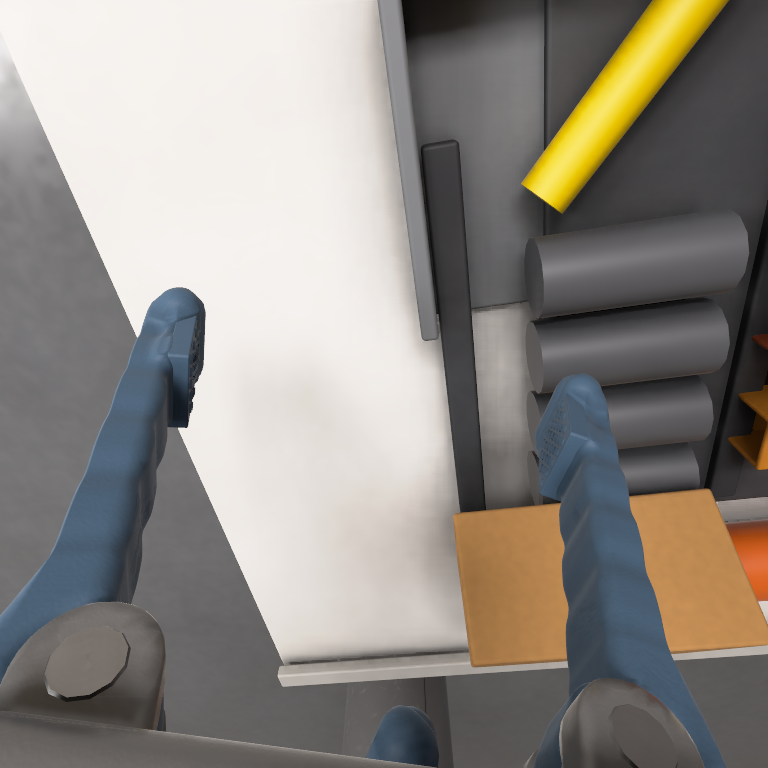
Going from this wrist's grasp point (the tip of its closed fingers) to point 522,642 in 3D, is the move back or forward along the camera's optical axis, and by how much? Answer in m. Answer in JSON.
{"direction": "forward", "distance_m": 0.044}

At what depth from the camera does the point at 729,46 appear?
188mm

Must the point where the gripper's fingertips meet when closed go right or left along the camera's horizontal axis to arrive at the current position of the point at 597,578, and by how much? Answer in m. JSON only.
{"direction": "right", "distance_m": 0.046}

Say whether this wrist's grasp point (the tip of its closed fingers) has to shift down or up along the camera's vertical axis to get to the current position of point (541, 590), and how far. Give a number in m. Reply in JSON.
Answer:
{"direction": "down", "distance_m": 0.104}

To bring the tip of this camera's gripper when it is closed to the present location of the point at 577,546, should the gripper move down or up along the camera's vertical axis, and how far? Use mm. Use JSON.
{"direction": "down", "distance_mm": 45}

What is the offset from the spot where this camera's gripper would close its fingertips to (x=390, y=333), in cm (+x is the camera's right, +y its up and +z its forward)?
(0.5, 2.2, 8.6)

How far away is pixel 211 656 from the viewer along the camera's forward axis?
1729 millimetres

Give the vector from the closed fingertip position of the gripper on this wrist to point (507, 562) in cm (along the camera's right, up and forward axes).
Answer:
(6.2, -9.4, 6.2)

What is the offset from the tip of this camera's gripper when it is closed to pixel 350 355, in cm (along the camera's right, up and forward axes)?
(-1.8, 1.1, 9.3)

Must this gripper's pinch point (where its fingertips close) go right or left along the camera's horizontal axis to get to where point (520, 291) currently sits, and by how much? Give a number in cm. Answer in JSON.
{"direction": "right", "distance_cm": 7.0}

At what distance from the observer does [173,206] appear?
0.232 metres

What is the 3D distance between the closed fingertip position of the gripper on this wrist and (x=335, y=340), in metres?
0.095

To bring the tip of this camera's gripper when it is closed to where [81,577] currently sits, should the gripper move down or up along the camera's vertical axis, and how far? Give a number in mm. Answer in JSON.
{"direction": "down", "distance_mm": 35}

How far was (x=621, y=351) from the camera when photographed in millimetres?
215

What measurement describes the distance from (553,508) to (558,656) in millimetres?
67

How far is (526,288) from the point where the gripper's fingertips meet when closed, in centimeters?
9.9

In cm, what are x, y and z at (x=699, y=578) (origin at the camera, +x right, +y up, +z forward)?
(14.6, -9.0, 22.3)

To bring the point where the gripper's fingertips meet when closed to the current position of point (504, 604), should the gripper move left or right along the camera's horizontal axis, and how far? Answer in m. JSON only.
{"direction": "right", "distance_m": 0.058}

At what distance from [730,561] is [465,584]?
12.3 centimetres
